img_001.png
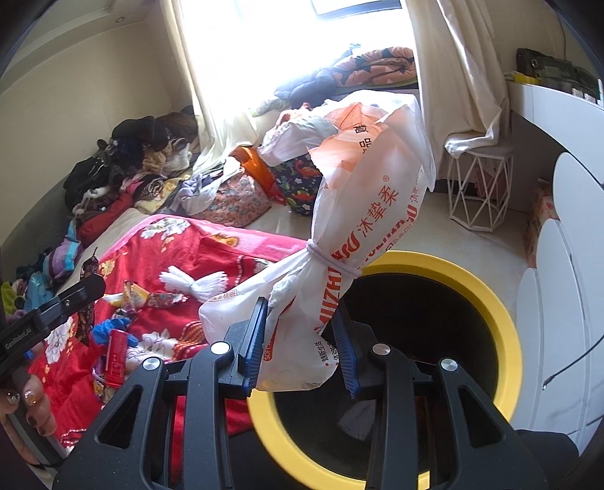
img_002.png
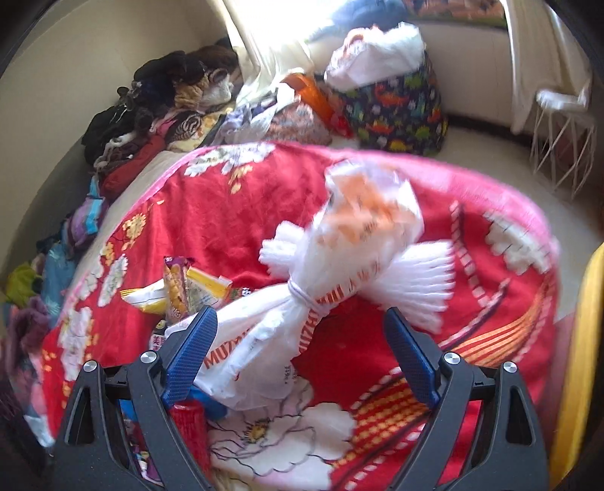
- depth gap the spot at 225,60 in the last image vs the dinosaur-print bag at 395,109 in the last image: 36.8 cm.
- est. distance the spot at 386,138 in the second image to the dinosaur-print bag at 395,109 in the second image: 17.4 cm.
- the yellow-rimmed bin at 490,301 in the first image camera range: 18.0 cm.
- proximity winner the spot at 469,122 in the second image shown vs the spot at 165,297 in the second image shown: The spot at 165,297 in the second image shown.
